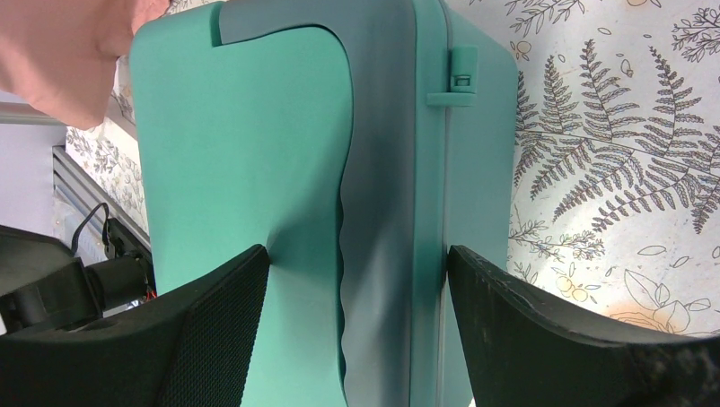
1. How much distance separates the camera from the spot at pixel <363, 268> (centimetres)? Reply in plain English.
The camera sees the spot at pixel <363, 268> at a depth of 12.7 centimetres.
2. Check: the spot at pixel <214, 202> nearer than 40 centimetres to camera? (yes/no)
Yes.
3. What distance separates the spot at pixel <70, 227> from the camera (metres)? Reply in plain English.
In this image, the depth of the spot at pixel <70, 227> is roughly 0.660 metres.
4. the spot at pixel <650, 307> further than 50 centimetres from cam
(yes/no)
No.
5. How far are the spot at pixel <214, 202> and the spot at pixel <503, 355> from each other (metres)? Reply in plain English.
Taking depth into account, the spot at pixel <214, 202> and the spot at pixel <503, 355> are 0.124 metres apart.
